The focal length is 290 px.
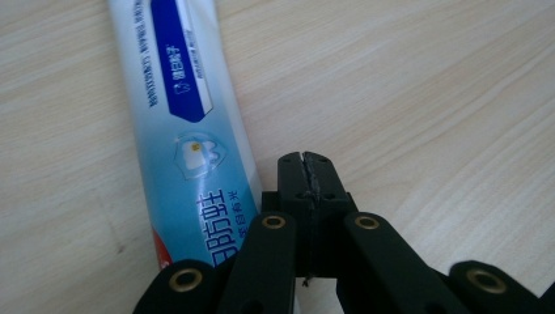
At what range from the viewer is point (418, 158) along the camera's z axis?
0.450 ft

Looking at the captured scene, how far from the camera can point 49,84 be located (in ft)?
0.410

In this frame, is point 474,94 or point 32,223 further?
point 474,94

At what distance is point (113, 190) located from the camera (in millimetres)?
116

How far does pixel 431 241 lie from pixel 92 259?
14.0 centimetres

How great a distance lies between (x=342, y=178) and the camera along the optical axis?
129 mm

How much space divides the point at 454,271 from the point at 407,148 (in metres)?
0.091

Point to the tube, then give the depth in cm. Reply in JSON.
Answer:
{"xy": [186, 131], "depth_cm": 10.5}

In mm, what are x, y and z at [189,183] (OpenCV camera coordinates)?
(-31, 9, 100)

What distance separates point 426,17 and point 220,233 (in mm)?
169

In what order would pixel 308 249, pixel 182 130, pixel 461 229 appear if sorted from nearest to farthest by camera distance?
pixel 308 249 < pixel 182 130 < pixel 461 229

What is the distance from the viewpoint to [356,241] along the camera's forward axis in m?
0.064

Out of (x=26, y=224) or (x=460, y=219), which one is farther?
(x=460, y=219)

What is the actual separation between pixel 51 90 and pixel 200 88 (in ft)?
0.231

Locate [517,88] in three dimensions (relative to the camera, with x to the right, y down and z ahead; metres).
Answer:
(0.136, -0.039, 0.159)

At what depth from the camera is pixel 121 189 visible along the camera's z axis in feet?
0.382

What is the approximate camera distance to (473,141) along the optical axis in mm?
144

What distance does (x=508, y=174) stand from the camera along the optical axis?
0.462 ft
